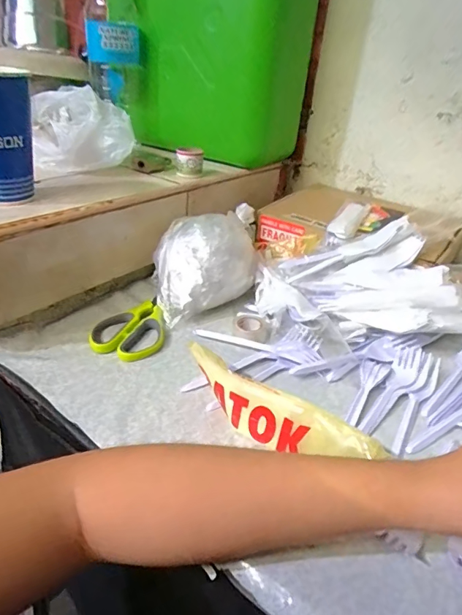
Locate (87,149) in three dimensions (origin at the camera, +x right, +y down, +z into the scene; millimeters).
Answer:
(-182, -200, 545)

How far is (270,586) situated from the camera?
276 mm

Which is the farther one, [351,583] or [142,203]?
[142,203]

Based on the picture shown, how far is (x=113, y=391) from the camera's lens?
0.41 meters

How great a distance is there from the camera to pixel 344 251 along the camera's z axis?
1.762 ft

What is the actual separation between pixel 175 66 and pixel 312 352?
1.687ft

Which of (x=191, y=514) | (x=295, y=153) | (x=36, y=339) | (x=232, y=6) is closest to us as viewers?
(x=191, y=514)

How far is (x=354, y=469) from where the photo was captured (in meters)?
0.27

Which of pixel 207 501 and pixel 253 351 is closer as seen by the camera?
pixel 207 501

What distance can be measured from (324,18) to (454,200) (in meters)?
0.34

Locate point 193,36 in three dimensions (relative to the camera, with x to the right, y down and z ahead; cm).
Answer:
(-5.5, -39.6, 62.9)

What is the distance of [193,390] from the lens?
1.377ft

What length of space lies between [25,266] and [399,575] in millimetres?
410

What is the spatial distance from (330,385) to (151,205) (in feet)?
0.99

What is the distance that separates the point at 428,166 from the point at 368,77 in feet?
0.54

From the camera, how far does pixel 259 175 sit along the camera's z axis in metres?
0.71

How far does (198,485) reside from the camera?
0.27m

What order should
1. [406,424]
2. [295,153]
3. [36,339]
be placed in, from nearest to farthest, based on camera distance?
[406,424] → [36,339] → [295,153]

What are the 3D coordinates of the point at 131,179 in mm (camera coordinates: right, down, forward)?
(-132, -171, 573)

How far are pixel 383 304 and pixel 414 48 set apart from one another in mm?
403

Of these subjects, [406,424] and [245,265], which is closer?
[406,424]

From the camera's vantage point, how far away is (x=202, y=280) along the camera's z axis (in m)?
0.50

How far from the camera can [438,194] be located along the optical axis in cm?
67.6
